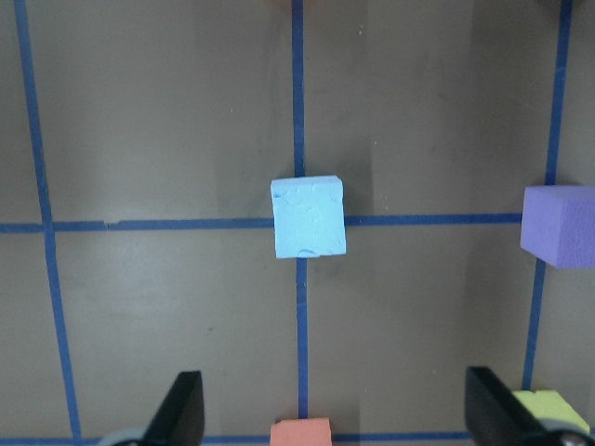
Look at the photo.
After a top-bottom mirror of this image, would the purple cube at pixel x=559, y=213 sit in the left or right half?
right

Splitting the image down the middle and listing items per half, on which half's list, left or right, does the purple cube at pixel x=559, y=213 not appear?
left

